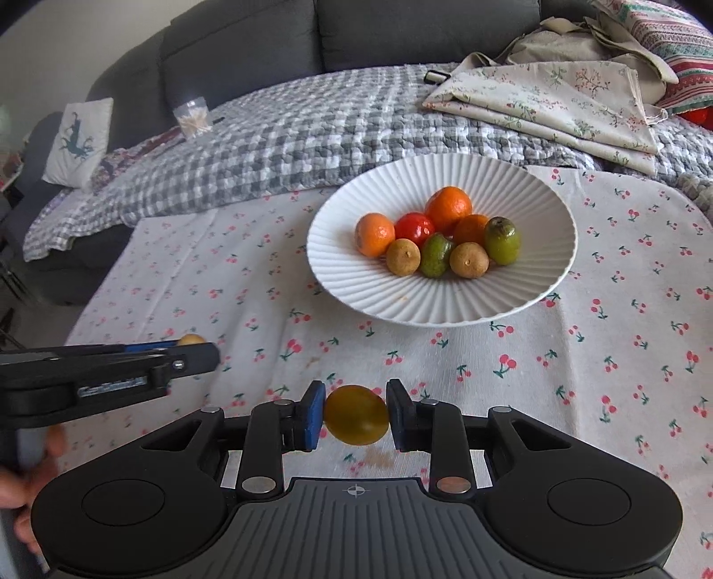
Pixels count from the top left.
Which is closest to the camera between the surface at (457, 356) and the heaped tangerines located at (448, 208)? The surface at (457, 356) is nearer the lens.
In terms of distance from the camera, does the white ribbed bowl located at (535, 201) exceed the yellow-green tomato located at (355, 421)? Yes
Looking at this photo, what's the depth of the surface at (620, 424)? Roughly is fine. 148mm.
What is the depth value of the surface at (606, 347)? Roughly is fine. Roughly 183mm.
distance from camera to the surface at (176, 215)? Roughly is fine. Approximately 462mm.
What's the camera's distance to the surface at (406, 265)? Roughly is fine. 242mm.
